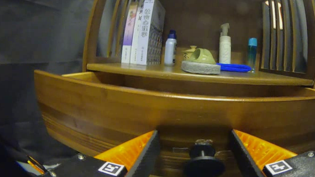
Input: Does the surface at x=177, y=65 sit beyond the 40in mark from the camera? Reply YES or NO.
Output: NO.
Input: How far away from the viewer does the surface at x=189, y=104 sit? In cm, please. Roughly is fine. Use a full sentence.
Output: The camera is separated from the surface at x=189, y=104 by 14cm.
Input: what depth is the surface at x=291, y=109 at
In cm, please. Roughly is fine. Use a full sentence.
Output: The surface at x=291, y=109 sits 12cm from the camera.
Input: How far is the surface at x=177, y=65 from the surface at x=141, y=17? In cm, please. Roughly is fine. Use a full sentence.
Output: The 3D distance between the surface at x=177, y=65 and the surface at x=141, y=17 comes to 23cm.
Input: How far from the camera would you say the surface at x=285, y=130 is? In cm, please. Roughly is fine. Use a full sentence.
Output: The surface at x=285, y=130 lies at roughly 13cm from the camera.
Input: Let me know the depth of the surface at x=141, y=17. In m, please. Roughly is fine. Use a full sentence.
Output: The surface at x=141, y=17 has a depth from the camera of 0.42m.
